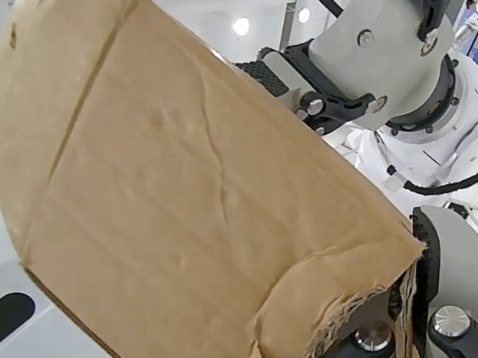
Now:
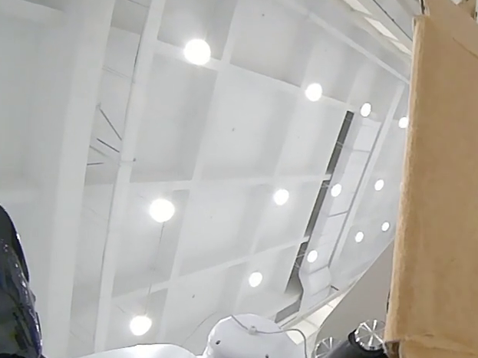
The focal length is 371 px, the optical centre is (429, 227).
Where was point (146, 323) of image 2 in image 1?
hidden
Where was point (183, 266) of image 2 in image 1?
hidden
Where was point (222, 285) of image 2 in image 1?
hidden
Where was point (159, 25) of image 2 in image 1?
out of view
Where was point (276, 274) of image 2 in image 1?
hidden
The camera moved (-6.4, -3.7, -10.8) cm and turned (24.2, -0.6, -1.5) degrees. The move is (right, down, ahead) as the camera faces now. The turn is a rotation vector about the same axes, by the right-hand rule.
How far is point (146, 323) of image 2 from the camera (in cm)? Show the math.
In image 1: hidden, so can't triangulate
Estimated depth ≈ 331.4 cm
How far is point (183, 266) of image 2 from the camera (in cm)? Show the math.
In image 1: hidden, so can't triangulate
Estimated depth ≈ 349.2 cm
